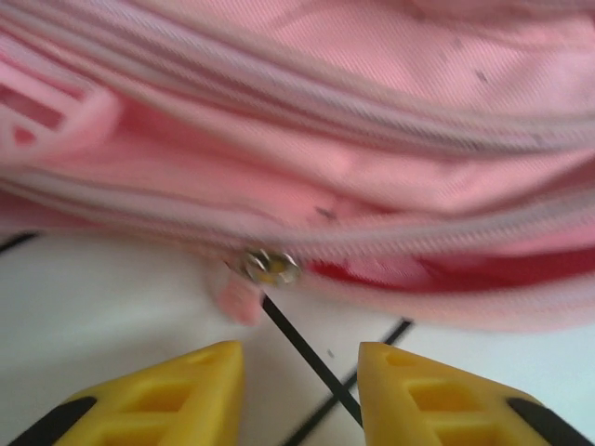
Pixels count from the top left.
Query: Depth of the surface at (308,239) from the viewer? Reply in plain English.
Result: About 9.1 centimetres.
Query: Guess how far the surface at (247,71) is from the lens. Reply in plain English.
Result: 8.2 centimetres from the camera.
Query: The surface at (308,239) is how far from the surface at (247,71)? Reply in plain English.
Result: About 4.1 centimetres.
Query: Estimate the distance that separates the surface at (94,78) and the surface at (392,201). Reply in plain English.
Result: About 7.9 centimetres, straight-line.
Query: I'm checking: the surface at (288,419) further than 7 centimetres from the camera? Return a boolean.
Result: True
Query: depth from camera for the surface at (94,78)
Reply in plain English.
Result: It's 8.7 centimetres away.
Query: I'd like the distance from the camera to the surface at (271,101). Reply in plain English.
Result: The camera is 8.5 centimetres from the surface at (271,101).
